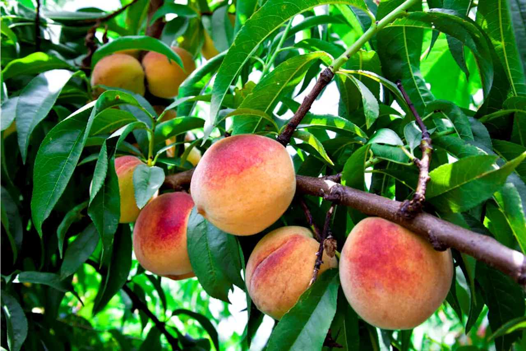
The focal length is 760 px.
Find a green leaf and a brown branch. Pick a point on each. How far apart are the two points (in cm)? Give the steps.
Green leaf: at (57, 163), depth: about 53.9 cm
Brown branch: at (421, 163), depth: about 46.0 cm
Difference across the image: about 24.3 cm
Depth difference = 53.9 - 46.0 = 7.9 cm
Total distance = sqrt(difference across the image^2 + depth difference^2) = sqrt(24.3^2 + 7.9^2) = 25.6 cm
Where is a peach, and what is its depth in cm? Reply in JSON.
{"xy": [393, 274], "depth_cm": 44.8}
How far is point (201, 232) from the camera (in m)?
0.555
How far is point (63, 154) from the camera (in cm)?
54.0
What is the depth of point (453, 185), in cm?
44.2
